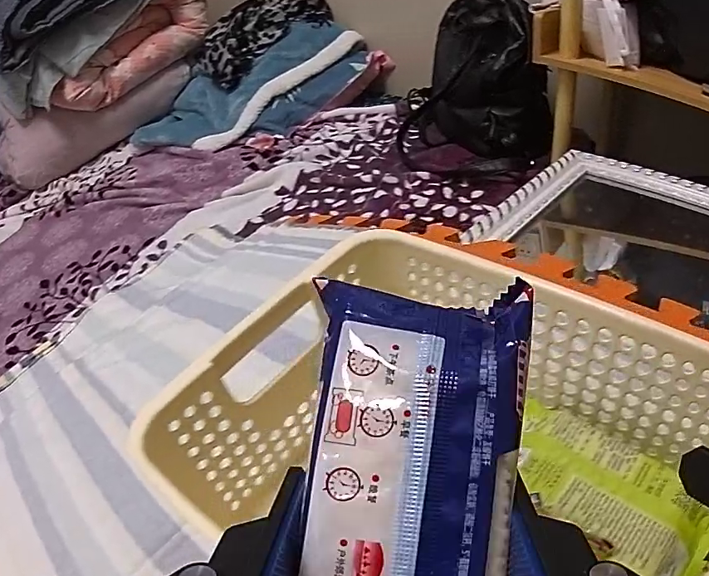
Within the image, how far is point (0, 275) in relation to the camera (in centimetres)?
82.9

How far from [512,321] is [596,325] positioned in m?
0.15

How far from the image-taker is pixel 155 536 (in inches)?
10.97

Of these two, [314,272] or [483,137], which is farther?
[483,137]

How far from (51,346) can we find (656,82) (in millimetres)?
860

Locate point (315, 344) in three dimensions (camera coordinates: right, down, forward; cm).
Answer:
(-2.3, 3.2, 29.2)

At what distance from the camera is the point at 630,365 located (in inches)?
8.79

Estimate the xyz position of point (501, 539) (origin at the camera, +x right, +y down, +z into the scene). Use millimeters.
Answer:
(28, 48, 86)

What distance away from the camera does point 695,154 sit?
75.7 centimetres

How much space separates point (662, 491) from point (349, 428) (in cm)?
19.3

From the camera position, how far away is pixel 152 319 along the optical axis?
0.51m

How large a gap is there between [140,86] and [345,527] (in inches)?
52.30

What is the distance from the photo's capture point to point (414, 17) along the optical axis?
103.9 cm

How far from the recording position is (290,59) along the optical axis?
111.0 centimetres

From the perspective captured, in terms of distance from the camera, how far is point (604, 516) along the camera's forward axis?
200 millimetres

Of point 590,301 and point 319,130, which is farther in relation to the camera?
point 319,130

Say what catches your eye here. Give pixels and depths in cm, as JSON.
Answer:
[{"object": "blue snack packet", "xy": [411, 471], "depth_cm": 9.3}, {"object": "cream plastic basket", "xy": [610, 372], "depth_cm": 23.4}]

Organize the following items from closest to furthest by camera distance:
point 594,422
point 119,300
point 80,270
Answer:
point 594,422
point 119,300
point 80,270
